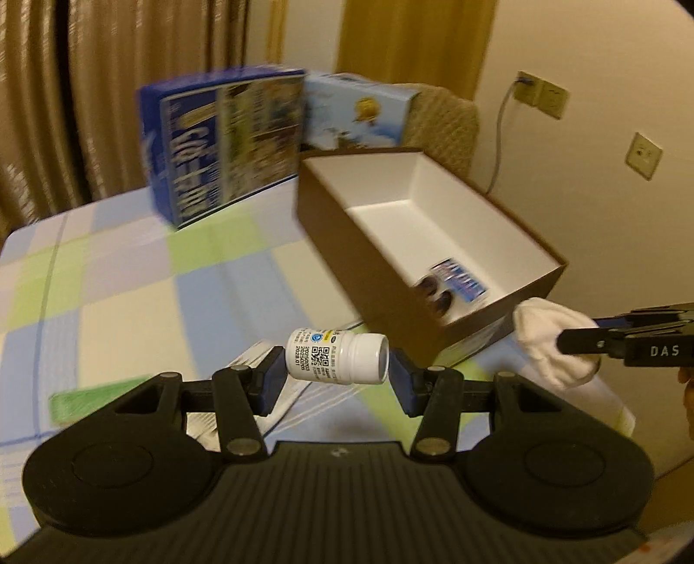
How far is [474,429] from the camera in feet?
0.990

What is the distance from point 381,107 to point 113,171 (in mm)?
1307

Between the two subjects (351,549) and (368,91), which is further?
(368,91)

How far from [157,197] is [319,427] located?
42.9cm

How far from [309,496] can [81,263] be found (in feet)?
1.727

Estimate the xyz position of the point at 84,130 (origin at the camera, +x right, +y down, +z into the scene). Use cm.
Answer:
(-108.8, -61.9, 95.1)

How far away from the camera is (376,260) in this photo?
1.069 ft

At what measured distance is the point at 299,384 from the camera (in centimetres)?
32.2

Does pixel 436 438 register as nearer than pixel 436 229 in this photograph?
Yes

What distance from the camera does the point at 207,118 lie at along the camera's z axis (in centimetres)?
40.1

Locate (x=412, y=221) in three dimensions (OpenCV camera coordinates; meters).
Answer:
(0.134, -0.101, 0.581)

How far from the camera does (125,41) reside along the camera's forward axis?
2.705ft

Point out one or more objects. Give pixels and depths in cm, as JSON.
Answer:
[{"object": "checked counter", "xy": [130, 304], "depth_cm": 35.9}, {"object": "pill bottle", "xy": [336, 357], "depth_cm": 14.2}]

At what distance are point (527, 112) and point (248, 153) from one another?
775 millimetres

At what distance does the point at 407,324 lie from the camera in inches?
11.96

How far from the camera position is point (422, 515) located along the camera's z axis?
0.137 feet

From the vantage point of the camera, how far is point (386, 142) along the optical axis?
0.570 m

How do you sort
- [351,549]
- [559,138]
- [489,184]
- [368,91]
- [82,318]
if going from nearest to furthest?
[351,549] < [82,318] < [368,91] < [559,138] < [489,184]
